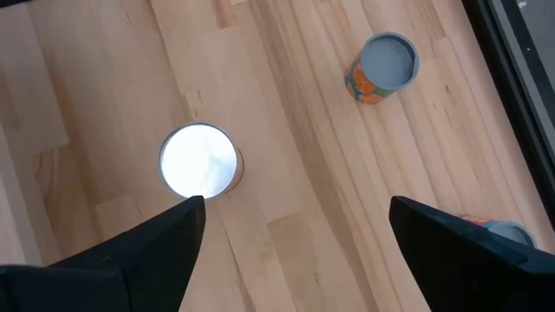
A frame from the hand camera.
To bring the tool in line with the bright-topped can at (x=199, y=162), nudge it left.
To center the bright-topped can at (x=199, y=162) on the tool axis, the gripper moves 7.6 centimeters to the left and 3.2 centimeters down.
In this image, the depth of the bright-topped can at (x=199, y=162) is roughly 23.9 centimeters.
